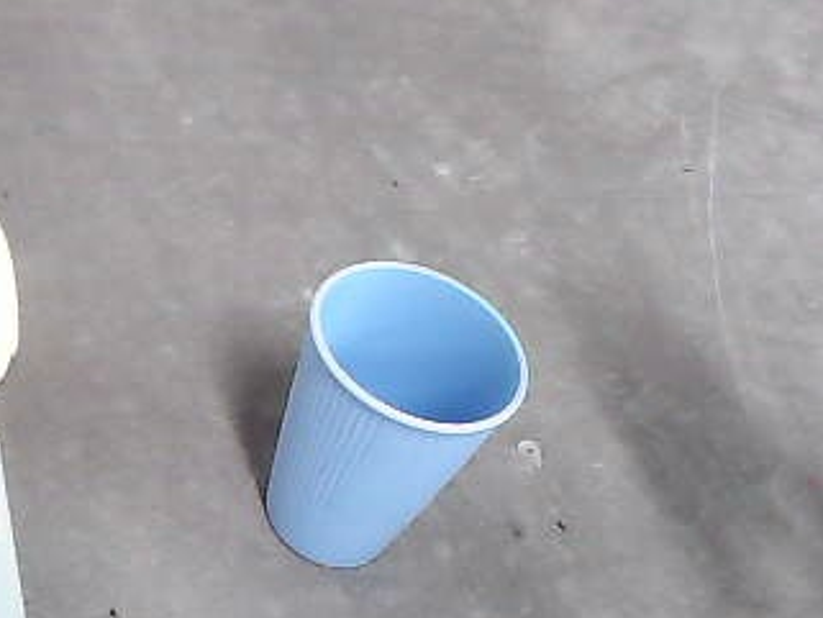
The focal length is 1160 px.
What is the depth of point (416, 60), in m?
0.744
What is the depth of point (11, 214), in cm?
55.7
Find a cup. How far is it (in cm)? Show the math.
Pixel: (414, 367)
Endpoints: (267, 508), (471, 291)
Size in the image = sqrt((471 - 267)**2 + (508 - 291)**2) = 298 px
Actual size ~ 11.8 cm
Distance from the camera = focal length * actual size / size in the image = 1160 * 11.8 / 298 = 45.9 cm
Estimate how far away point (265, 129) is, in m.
0.655
